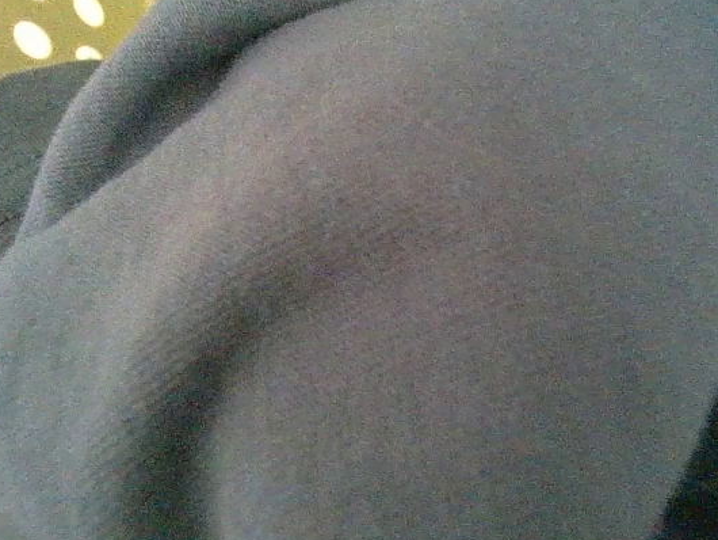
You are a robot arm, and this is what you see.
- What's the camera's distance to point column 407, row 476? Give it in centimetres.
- about 5.4 cm
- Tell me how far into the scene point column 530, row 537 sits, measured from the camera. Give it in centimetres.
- about 5.7 cm
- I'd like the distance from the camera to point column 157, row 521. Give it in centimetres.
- about 6.4 cm
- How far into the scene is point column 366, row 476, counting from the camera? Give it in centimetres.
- about 5.5 cm
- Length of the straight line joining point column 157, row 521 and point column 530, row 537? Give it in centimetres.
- about 4.4 cm
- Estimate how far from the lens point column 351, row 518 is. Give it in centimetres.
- about 5.6 cm
